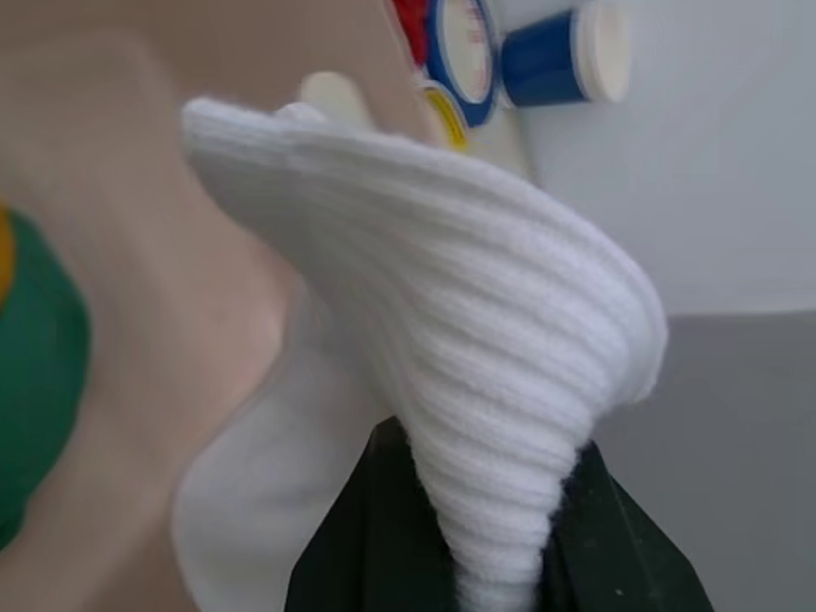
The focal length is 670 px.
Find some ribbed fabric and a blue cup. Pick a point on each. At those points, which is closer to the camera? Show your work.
Ribbed fabric: pixel (503, 323), depth ≈ 5.9 cm
Blue cup: pixel (571, 57), depth ≈ 48.1 cm
Compare the depths: 5.9 < 48.1
Closer: ribbed fabric
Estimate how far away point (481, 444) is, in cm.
6.1
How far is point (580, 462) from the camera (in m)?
0.066
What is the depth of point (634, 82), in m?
0.539
